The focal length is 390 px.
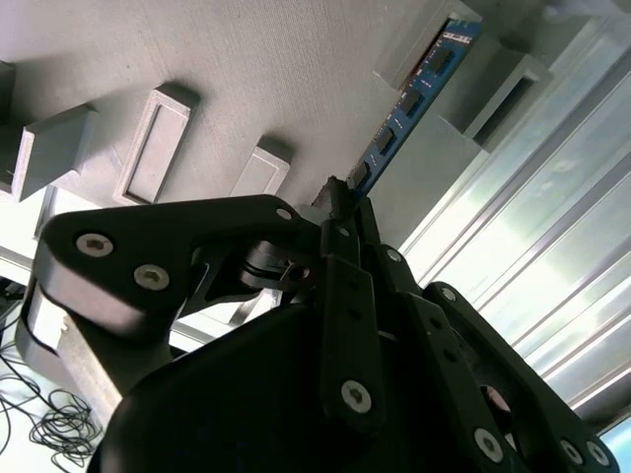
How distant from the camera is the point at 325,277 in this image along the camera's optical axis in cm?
9.4

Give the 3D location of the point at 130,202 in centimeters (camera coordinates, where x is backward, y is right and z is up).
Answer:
(-18.3, -8.6, 1.5)

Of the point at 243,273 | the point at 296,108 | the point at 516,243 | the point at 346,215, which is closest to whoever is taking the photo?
the point at 243,273

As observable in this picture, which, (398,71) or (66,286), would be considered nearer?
(66,286)

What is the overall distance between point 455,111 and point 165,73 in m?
0.124

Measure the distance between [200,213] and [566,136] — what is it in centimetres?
17.3

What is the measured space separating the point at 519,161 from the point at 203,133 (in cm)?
15.0

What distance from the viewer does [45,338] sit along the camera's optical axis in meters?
0.077

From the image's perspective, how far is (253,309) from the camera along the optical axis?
24.0 cm

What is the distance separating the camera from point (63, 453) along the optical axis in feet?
5.159

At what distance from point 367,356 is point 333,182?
0.317ft

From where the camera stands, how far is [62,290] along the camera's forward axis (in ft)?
0.228

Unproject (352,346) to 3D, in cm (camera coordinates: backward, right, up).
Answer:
(-7.7, 0.7, -2.2)

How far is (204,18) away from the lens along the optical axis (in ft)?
0.501

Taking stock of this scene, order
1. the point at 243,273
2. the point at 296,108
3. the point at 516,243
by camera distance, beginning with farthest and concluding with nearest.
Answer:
1. the point at 516,243
2. the point at 296,108
3. the point at 243,273

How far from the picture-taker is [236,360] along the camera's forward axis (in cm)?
7.0

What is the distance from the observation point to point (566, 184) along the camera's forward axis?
193 mm

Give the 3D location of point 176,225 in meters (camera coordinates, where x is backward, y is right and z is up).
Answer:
(-0.091, -0.032, 0.002)

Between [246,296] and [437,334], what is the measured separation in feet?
0.179

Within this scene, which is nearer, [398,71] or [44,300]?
[44,300]

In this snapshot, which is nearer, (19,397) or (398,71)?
(398,71)

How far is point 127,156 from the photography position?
183 millimetres

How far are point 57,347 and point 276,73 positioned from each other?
5.11 inches
